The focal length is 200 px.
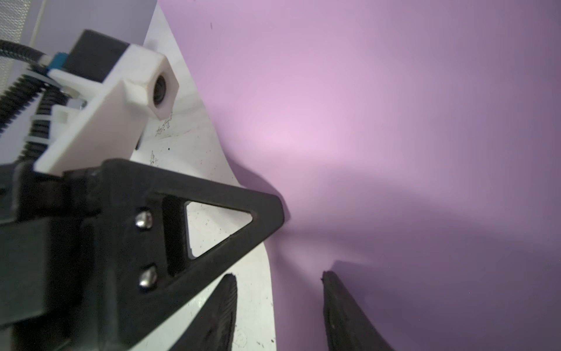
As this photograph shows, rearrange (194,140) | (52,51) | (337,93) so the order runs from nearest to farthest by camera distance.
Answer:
1. (337,93)
2. (194,140)
3. (52,51)

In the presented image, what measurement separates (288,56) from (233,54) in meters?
0.030

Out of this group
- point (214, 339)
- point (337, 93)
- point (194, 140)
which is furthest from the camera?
point (194, 140)

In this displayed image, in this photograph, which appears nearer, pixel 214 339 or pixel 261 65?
pixel 214 339

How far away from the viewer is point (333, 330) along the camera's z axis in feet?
0.260

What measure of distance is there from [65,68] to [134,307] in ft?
0.371

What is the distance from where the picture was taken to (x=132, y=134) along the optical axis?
11.4cm

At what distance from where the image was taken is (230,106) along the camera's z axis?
0.352ft

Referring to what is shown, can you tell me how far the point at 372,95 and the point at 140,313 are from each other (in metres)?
0.119

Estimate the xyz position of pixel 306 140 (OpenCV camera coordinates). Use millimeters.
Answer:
(14, -13, 92)

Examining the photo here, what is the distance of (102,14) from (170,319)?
467 millimetres

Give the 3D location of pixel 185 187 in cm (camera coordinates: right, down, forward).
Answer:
(-4.0, 0.7, 8.7)

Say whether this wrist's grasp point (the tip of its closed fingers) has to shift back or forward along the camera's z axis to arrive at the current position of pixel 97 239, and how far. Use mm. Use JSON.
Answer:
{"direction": "back", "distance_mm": 23}

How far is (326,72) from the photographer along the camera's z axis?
0.292 ft

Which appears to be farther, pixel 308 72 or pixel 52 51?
pixel 52 51

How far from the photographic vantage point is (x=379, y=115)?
0.083 meters

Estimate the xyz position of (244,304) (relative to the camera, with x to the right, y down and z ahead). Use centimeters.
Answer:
(-2.7, 10.6, 16.8)

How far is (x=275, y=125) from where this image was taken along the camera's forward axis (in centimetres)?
9.7

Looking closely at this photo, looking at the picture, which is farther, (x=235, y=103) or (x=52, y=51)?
(x=52, y=51)

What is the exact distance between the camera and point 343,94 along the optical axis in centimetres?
8.7

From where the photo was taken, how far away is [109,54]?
10.4 centimetres

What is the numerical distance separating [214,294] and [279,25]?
11.5cm

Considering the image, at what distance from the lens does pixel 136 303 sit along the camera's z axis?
7.0cm

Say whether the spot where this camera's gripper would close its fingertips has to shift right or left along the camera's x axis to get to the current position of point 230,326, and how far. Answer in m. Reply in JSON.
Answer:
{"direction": "left", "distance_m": 0.019}

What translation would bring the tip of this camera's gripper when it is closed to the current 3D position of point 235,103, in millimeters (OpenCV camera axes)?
(-21, -84, 11)

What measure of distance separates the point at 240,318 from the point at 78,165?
15.5 centimetres

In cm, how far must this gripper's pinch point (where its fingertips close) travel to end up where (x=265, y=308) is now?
8.3
